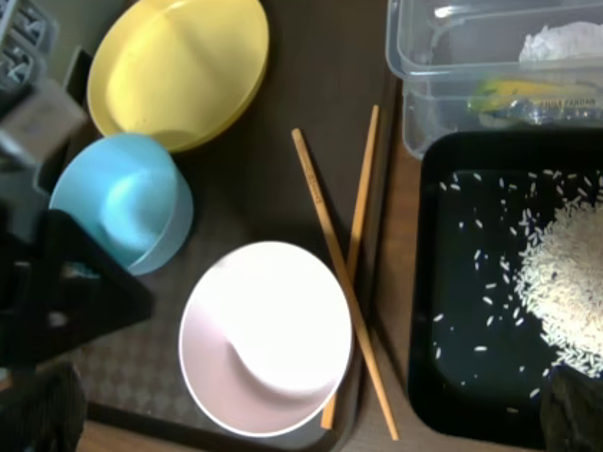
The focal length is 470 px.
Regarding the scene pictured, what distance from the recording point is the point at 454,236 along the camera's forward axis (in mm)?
321

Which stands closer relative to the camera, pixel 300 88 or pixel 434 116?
pixel 434 116

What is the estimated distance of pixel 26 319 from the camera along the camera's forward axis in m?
0.187

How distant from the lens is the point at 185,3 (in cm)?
45.7

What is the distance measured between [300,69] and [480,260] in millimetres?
218

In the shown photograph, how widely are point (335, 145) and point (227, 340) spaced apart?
17.0 cm

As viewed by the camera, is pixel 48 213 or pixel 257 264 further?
pixel 257 264

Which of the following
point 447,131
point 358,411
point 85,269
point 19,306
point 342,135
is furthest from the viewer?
point 342,135

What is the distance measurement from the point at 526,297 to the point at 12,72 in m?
0.438

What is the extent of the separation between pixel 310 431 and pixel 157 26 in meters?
0.398

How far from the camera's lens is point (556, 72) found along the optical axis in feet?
0.798

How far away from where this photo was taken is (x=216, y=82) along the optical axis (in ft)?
1.386

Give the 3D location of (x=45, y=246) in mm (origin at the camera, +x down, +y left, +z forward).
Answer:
(8, 108, 196)

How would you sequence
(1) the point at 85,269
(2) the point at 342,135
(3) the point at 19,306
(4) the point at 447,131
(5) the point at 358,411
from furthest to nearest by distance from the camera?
(2) the point at 342,135 → (4) the point at 447,131 → (5) the point at 358,411 → (1) the point at 85,269 → (3) the point at 19,306

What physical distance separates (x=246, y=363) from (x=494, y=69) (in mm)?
248

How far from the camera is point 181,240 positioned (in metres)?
0.377

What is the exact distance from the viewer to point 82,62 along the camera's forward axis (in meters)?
0.456

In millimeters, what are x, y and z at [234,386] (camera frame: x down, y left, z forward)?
(111, 46, 319)

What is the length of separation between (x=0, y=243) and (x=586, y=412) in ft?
0.672

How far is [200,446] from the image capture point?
33.0 cm

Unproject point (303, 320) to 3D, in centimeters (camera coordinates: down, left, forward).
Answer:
(6.7, -0.2, 32.8)

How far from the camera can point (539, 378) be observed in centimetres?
28.0
